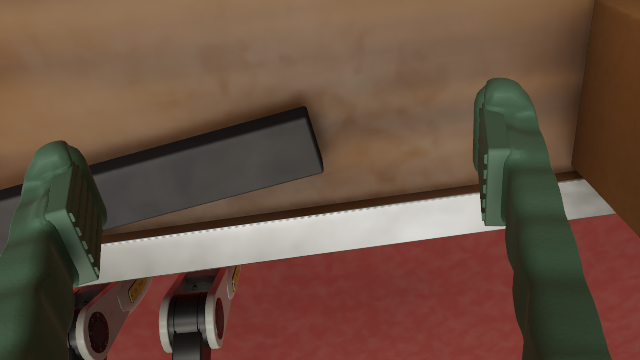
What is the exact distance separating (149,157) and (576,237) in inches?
56.66

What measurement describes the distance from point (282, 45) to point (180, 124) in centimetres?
8.0

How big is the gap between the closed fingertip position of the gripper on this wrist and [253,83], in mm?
144

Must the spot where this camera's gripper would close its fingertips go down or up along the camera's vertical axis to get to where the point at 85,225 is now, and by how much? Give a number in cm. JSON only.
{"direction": "down", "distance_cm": 2.2}

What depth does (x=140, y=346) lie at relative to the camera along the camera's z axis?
160.7 cm

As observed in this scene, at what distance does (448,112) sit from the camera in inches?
12.86

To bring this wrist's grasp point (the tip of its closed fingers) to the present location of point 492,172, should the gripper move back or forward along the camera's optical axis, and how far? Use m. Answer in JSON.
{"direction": "back", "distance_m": 0.037}

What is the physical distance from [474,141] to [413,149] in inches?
6.68

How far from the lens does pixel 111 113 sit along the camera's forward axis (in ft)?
1.031

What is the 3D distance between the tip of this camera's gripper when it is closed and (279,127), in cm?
13.2

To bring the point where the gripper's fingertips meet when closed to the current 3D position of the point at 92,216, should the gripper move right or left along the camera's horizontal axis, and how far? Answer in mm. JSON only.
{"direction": "left", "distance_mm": 59}

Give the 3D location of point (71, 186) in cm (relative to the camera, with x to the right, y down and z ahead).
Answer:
(-7.1, 0.2, 15.0)

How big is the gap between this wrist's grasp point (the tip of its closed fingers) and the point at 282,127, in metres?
0.132

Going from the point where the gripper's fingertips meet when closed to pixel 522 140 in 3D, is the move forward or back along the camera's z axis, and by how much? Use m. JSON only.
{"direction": "back", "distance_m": 0.038}

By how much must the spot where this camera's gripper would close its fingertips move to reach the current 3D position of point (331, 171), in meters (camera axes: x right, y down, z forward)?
(0.020, 0.004, 0.168)

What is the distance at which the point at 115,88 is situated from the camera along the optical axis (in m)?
0.306

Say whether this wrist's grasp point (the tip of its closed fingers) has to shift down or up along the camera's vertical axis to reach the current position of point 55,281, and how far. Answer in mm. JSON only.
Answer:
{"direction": "down", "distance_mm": 34}

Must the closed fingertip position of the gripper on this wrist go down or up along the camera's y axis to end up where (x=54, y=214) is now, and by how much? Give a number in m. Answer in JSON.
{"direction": "down", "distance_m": 0.018}

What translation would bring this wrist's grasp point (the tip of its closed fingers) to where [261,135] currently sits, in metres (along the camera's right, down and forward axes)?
(-0.022, -0.017, 0.132)

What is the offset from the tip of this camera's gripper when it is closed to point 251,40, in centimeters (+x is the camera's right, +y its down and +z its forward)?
(-2.6, -6.9, 12.0)
